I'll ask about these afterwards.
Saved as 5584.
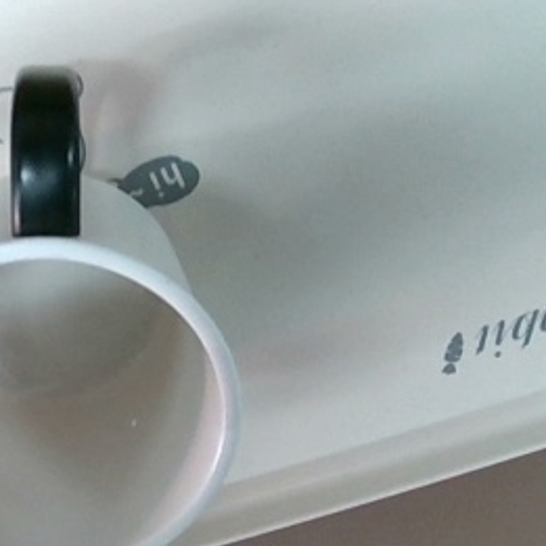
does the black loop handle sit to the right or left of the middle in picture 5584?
Left.
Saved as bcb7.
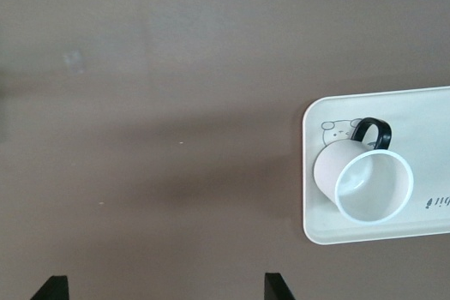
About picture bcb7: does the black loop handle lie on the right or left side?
Right.
